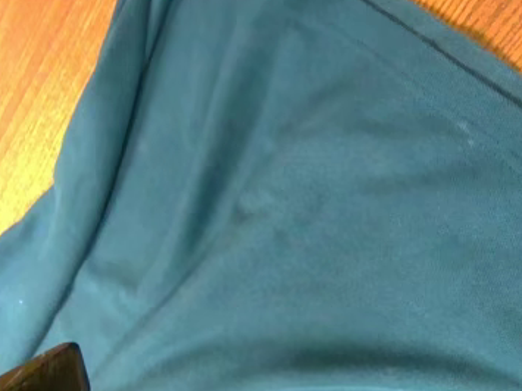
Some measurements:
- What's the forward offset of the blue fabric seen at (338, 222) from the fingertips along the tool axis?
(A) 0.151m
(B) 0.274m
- A
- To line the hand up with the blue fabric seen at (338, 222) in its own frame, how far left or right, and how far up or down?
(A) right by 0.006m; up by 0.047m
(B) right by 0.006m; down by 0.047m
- B
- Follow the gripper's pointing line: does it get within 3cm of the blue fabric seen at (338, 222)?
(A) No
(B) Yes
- A
